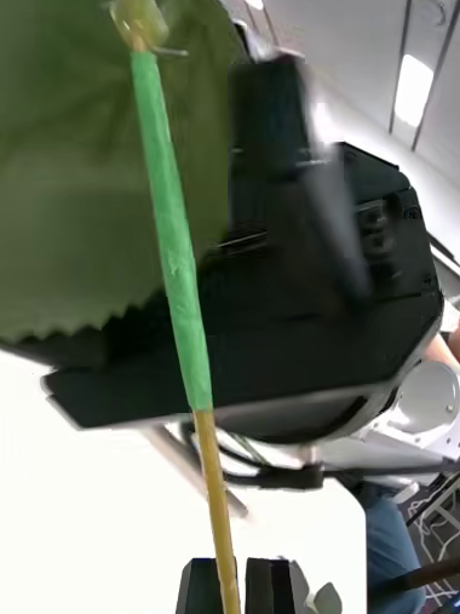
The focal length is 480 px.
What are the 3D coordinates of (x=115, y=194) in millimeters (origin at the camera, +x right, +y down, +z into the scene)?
(-23, -22, 96)

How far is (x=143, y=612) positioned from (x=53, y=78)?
431 mm

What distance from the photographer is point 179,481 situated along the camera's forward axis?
58.8cm

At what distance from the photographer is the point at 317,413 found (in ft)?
0.548

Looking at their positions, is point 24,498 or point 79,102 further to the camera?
point 24,498

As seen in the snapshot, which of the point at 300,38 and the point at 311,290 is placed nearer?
the point at 311,290

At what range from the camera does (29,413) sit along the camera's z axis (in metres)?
0.515

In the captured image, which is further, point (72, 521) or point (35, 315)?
point (72, 521)

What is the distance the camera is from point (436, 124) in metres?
4.682

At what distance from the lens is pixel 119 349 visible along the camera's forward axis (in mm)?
135

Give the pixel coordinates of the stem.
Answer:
[179, 300]

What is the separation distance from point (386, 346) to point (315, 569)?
2.032ft

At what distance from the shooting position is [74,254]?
0.342 feet

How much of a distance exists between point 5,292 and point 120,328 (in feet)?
0.116

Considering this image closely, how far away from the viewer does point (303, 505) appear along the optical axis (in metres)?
0.761

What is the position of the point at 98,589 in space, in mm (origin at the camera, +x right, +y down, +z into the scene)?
(-110, 236, 383)

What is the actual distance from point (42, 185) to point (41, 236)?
0.038ft

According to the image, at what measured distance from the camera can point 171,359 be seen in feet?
0.425
